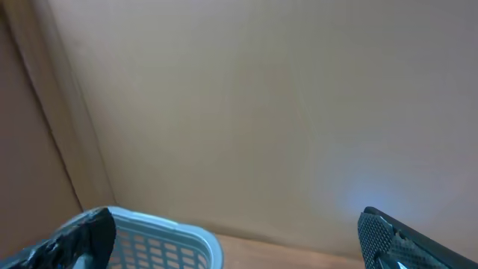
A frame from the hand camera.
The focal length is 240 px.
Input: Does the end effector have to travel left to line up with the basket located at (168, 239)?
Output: yes
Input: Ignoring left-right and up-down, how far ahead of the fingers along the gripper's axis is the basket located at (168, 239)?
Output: 244 millimetres
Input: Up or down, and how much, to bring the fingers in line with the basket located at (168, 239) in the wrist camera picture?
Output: 298 millimetres down
